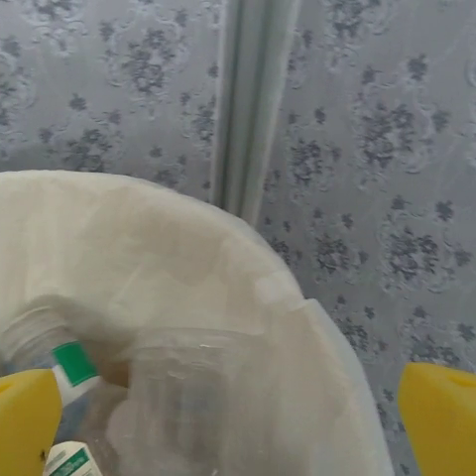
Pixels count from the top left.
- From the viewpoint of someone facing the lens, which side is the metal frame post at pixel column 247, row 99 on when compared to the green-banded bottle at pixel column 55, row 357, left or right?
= left
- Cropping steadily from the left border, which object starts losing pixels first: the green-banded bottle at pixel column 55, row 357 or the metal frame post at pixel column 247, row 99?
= the green-banded bottle
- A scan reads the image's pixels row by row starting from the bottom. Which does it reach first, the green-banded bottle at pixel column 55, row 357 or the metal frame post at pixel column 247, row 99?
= the green-banded bottle
